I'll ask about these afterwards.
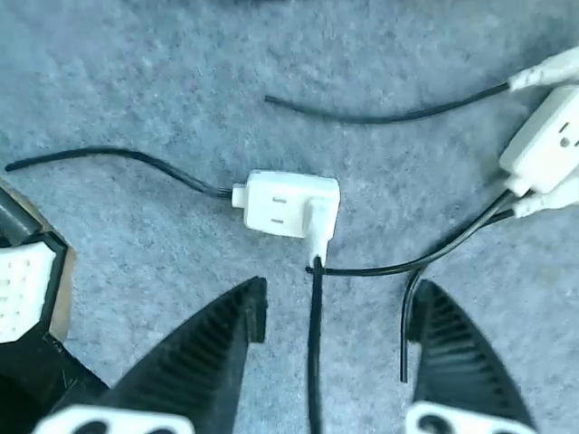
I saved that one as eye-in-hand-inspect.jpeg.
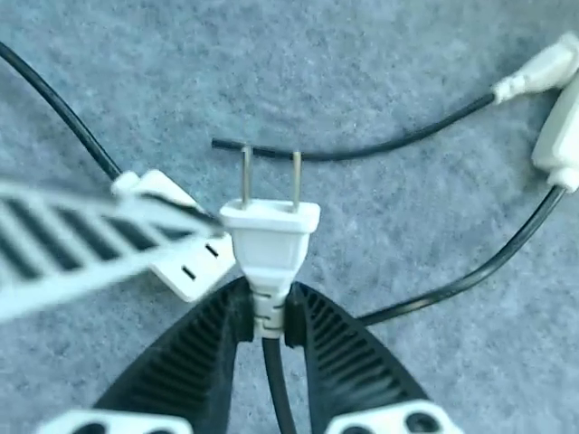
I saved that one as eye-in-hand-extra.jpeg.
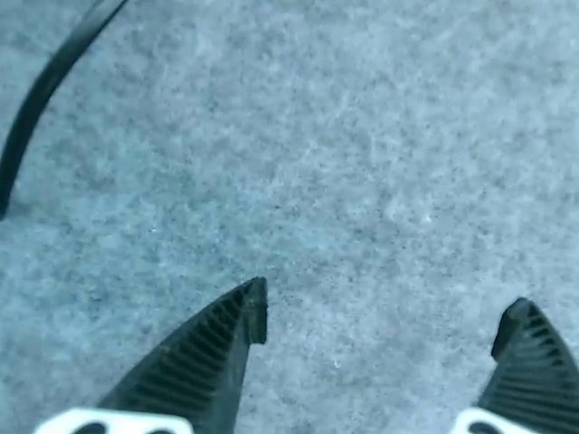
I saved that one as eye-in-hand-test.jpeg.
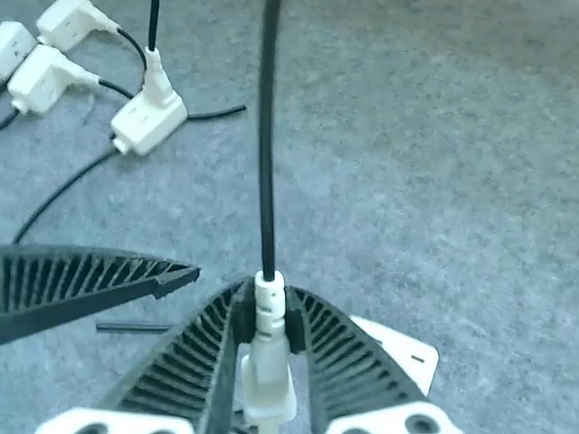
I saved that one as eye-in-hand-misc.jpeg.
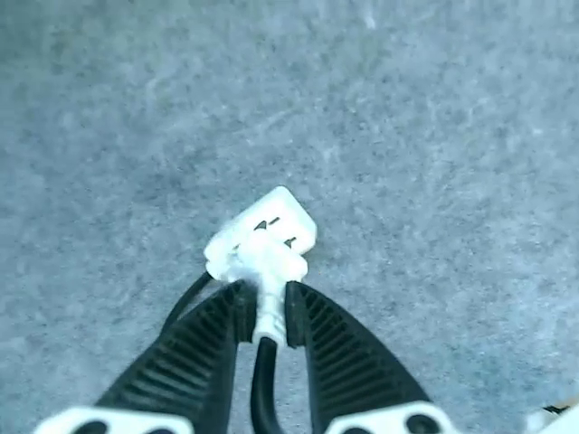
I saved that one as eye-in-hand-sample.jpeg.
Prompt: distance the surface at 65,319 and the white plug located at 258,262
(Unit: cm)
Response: 15.7

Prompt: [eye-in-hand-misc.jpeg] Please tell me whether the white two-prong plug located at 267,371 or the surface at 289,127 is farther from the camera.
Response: surface at 289,127

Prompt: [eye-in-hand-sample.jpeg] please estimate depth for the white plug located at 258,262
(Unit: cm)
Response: 14.7

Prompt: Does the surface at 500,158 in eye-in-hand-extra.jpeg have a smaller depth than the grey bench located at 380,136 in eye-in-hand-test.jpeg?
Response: Nope

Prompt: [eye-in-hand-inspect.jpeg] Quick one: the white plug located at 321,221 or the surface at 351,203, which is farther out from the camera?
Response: surface at 351,203

